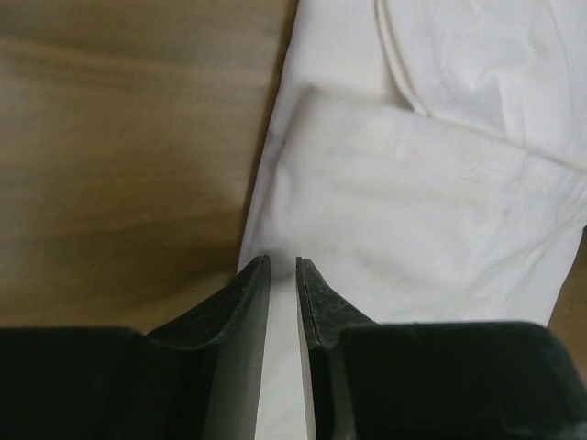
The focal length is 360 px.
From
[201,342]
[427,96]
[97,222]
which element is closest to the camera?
[201,342]

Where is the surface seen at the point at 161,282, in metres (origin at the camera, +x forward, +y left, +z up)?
(0.141, 0.053, -0.023)

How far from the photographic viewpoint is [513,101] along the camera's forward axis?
0.621 ft

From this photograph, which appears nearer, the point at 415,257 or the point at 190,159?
the point at 190,159

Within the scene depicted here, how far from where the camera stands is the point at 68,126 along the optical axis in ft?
0.36

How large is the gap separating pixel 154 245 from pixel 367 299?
10.7 cm

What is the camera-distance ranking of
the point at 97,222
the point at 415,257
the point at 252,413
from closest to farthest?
the point at 252,413 < the point at 97,222 < the point at 415,257

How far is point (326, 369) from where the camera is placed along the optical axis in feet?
0.15

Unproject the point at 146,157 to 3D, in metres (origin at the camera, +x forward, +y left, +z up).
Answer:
(0.123, 0.052, 0.023)

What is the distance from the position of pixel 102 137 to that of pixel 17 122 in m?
0.02

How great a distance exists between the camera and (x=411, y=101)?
0.518 feet

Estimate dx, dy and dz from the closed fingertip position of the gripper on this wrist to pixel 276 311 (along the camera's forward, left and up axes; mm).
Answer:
(14, 3, -23)

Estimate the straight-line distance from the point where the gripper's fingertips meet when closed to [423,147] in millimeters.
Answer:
83

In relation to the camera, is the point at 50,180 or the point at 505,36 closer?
the point at 50,180

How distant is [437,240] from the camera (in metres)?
0.18

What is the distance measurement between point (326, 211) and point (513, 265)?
152 millimetres

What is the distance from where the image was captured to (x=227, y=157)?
0.447 ft

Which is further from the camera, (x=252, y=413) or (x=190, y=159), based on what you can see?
(x=190, y=159)

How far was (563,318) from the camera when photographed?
0.34 metres

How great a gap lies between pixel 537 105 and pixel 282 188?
161mm

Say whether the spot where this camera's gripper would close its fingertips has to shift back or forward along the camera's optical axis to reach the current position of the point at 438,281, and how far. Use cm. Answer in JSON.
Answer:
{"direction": "forward", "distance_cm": 4.5}

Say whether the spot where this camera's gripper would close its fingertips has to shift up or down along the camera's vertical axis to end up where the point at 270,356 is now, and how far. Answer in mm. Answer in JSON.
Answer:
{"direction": "down", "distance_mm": 46}

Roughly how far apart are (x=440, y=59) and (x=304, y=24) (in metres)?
0.07

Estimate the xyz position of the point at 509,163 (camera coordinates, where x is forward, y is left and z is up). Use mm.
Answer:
(191, -114, 33)

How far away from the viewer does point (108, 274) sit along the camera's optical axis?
13.1cm

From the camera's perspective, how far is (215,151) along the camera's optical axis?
0.438ft

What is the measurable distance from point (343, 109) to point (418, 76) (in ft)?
0.14
